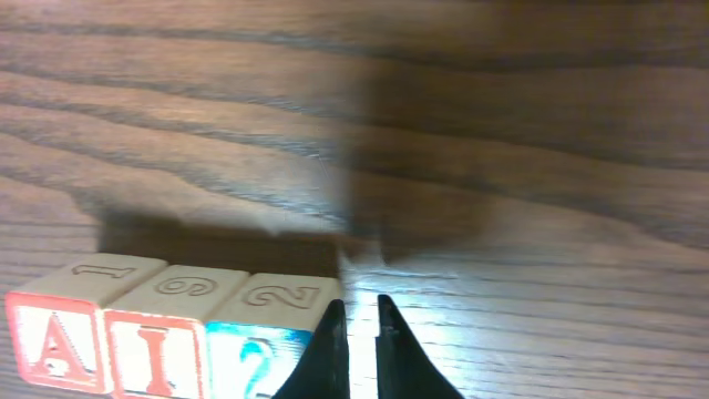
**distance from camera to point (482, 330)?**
It's roughly 4 in from the lens.

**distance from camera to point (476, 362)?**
It's roughly 4 in from the lens.

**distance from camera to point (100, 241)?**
It's roughly 5 in from the lens.

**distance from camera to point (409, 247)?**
It's roughly 4 in from the lens.

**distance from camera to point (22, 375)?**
It's roughly 4 in from the lens.

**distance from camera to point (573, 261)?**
It's roughly 4 in from the lens.

